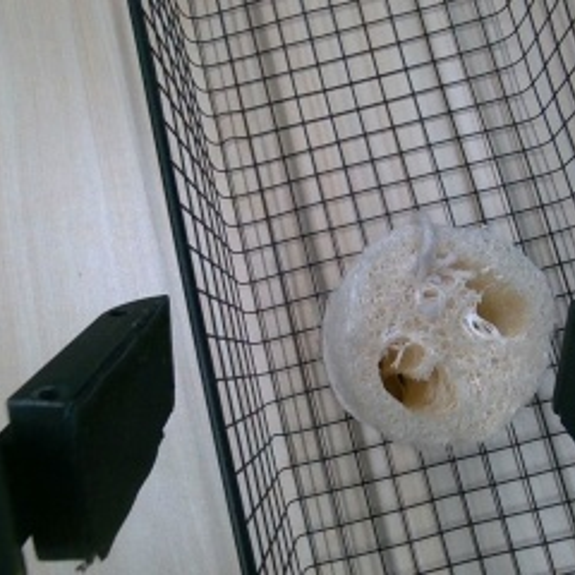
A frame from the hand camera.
narrower than 6 inches, the loofah slice near x=437, y=331? -> Yep.
what depth is the loofah slice near x=437, y=331 at
Give it in inches. A rough figure will do. -> It's about 5 inches away.
